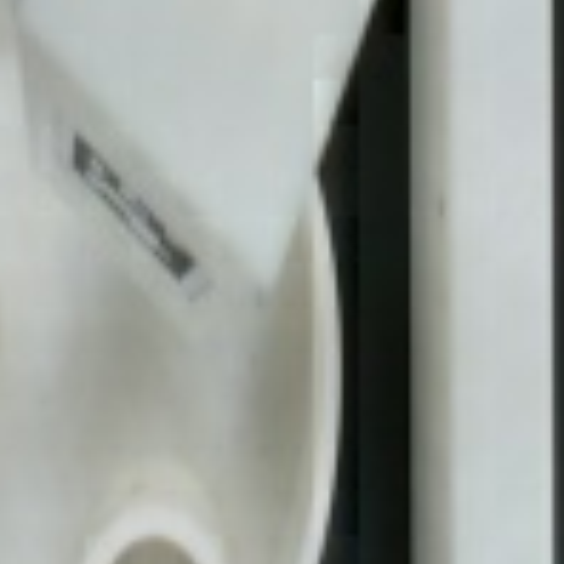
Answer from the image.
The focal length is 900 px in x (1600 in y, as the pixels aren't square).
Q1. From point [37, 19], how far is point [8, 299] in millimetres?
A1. 88 mm.

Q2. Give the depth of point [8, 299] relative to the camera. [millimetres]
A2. 184 mm.

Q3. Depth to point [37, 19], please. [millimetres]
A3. 103 mm.

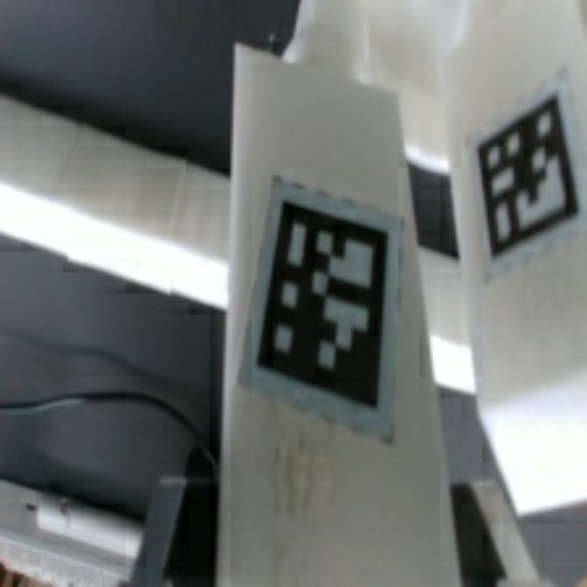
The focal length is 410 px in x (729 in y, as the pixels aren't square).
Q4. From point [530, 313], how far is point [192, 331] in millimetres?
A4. 213 mm.

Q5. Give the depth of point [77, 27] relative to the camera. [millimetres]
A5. 180 mm.

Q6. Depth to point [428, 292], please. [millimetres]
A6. 200 mm.

